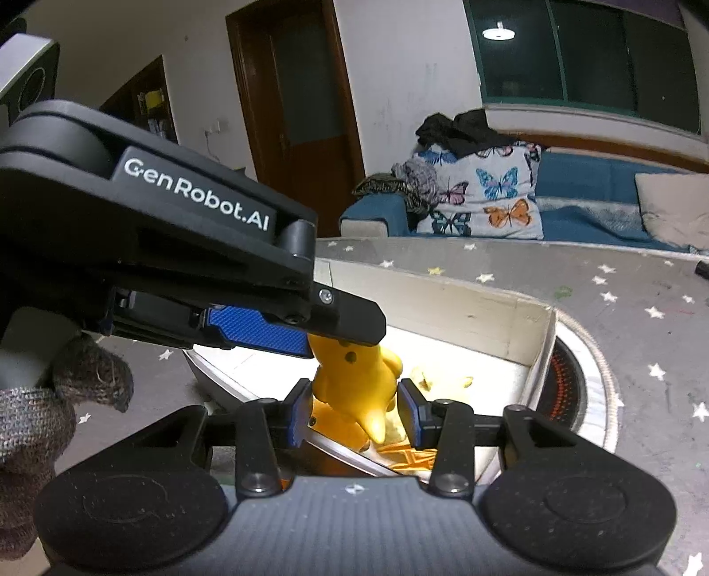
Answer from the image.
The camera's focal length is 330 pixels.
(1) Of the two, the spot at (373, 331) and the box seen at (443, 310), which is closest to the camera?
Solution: The spot at (373, 331)
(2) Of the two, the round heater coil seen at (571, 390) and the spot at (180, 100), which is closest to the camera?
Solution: The round heater coil seen at (571, 390)
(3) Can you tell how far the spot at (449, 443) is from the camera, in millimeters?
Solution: 72 millimeters
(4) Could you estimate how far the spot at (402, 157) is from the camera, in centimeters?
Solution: 188.2 centimeters
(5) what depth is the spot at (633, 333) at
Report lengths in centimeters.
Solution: 27.1 centimeters
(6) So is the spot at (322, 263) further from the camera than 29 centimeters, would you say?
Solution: Yes
